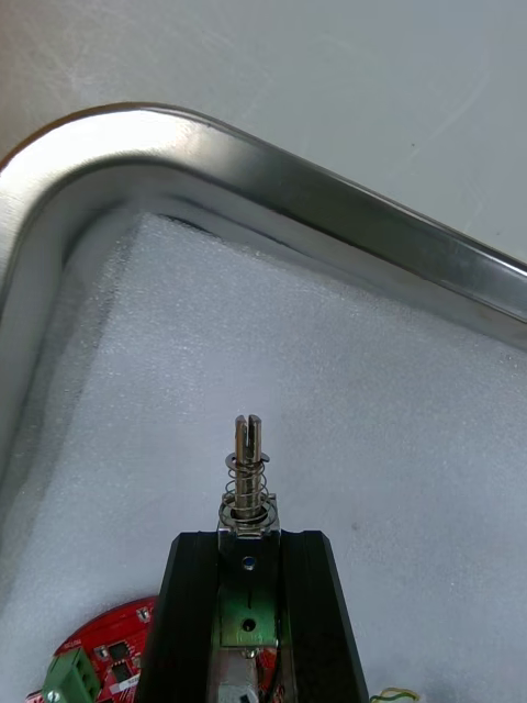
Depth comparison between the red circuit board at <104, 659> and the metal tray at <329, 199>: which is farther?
The red circuit board lies farther out.
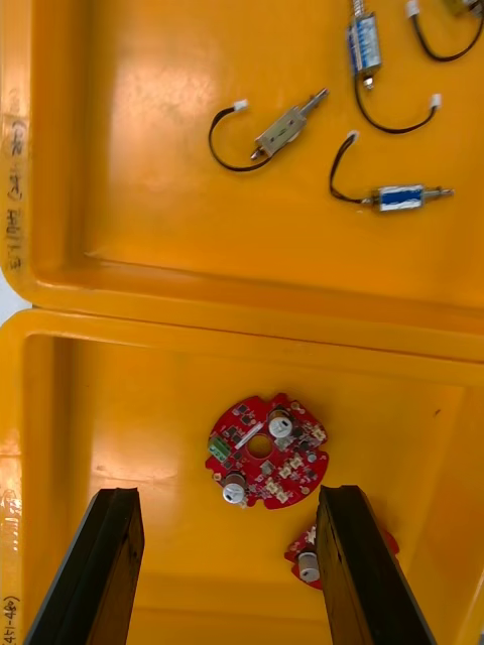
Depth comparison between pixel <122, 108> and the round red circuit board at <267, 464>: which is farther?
The round red circuit board at <267, 464> lies farther out.
